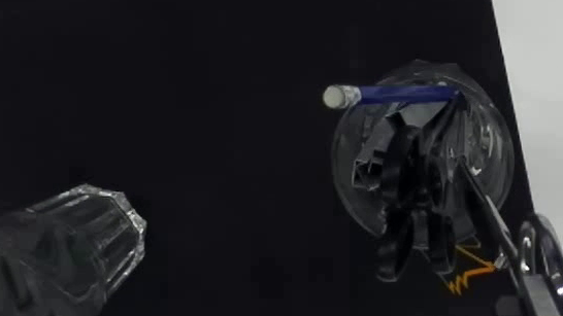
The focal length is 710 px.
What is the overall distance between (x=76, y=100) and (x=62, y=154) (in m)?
0.037

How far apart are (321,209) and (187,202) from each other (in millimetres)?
85

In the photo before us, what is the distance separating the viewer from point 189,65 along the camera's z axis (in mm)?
440

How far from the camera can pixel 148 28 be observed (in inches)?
17.34

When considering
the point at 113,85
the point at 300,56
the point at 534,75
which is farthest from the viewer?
the point at 113,85

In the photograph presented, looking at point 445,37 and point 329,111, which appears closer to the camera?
point 445,37

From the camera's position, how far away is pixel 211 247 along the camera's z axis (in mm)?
469

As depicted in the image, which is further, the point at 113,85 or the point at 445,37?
the point at 113,85

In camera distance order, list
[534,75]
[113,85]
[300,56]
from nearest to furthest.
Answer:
[534,75]
[300,56]
[113,85]

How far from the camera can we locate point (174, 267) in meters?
0.479

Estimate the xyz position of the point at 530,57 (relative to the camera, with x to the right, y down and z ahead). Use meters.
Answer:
(0.141, -0.058, 0.392)

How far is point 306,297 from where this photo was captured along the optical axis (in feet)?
1.520

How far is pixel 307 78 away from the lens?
0.426 m

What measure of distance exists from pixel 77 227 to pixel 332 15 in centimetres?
18.2

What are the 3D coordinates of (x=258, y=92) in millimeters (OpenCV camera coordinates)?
(-12, -38, 434)

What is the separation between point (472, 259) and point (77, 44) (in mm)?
268

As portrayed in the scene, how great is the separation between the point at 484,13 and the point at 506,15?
0.50 inches

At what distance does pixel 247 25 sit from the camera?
426 mm

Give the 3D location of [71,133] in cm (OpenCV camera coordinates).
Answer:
(-12.4, -1.3, 47.0)

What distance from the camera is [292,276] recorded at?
462 millimetres

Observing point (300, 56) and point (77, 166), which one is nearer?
point (300, 56)

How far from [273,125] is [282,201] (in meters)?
0.048

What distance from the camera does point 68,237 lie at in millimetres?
393
